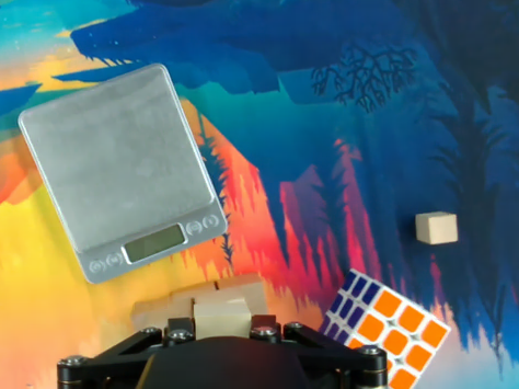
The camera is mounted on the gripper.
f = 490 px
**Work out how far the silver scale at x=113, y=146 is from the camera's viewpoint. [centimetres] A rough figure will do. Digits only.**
34

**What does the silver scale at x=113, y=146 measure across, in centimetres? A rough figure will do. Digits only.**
10

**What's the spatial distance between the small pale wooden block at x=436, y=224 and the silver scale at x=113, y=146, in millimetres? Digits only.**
234

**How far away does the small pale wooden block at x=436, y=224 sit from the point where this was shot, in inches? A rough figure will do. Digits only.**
14

